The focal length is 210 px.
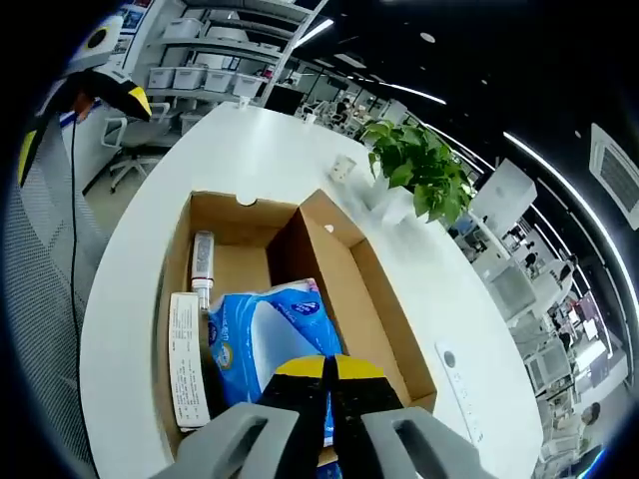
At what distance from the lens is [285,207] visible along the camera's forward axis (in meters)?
0.280

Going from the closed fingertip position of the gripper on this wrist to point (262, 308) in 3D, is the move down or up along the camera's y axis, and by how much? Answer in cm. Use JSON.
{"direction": "up", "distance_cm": 1.8}

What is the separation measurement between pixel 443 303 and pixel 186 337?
53.7cm

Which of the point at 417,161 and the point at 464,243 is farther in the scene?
the point at 464,243

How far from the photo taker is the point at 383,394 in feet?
0.222

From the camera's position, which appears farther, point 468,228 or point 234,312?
point 468,228

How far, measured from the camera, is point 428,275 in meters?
0.534

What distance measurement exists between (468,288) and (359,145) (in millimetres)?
1391

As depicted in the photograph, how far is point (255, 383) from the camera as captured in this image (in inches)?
4.07

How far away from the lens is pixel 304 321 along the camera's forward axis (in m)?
0.139

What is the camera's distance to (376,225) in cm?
58.1

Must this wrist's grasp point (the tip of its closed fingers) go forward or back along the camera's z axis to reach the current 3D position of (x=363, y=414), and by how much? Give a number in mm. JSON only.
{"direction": "back", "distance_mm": 72}

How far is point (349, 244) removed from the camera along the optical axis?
15.54 inches

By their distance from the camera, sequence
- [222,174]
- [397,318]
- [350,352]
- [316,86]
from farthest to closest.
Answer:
1. [316,86]
2. [222,174]
3. [397,318]
4. [350,352]

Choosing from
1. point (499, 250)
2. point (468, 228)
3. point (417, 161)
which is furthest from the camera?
point (468, 228)

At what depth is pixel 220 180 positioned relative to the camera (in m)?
0.393

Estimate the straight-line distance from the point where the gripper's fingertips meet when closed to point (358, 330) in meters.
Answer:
0.096

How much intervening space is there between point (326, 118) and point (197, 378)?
6055 mm

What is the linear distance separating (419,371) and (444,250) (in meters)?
0.623

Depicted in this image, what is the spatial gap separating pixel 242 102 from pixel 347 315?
134.9 cm

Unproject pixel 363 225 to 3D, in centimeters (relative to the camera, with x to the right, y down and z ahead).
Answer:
(9.0, -8.4, 54.3)

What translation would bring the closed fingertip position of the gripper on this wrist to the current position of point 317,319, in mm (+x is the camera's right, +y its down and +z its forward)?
(-20, -12, 14)

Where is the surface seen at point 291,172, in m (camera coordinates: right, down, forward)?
(-0.111, -0.245, 0.566)

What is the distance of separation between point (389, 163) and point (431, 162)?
115 mm

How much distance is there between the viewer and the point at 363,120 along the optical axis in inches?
208.87

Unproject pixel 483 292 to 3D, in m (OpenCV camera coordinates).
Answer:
(0.647, 0.150, 0.707)

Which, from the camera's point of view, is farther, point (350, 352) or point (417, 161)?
point (417, 161)
